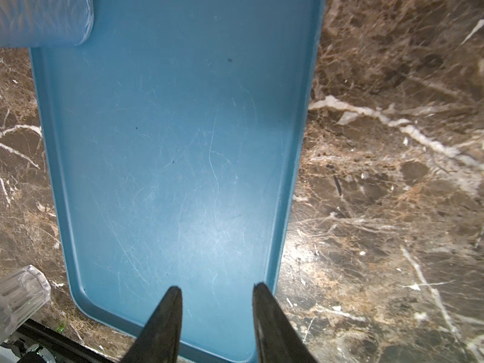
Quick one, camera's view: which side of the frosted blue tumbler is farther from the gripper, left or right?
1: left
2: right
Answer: 1: left
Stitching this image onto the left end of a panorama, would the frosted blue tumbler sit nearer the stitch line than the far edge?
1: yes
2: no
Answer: 2: no
